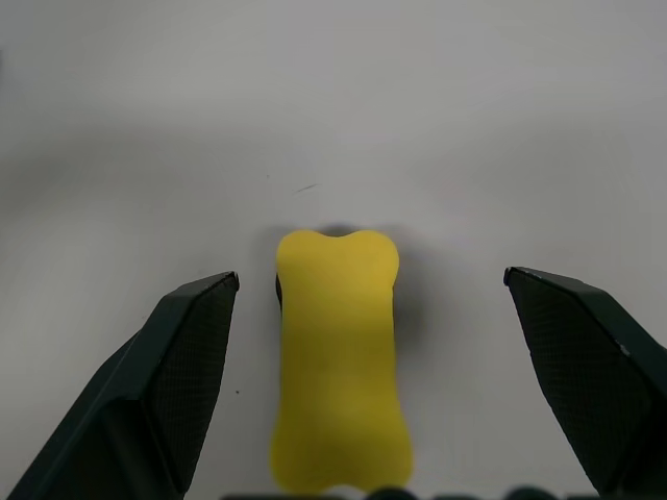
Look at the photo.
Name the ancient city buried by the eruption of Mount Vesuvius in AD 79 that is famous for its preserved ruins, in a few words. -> Pompeii
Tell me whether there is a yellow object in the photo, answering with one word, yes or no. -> Yes
What's nearer the camera in this picture, the spot at pixel <21, 481> or the spot at pixel <184, 289>? -> the spot at pixel <21, 481>
How far into the scene is the spot at pixel <189, 357>, counting from the camera (meters)? -> approx. 0.072 m
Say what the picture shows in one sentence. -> A yellow, bone-shaped object sits on a plain grey surface between two dark gripper fingers.
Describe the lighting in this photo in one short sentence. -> The lighting is rather dim, with soft shadows on the surface.
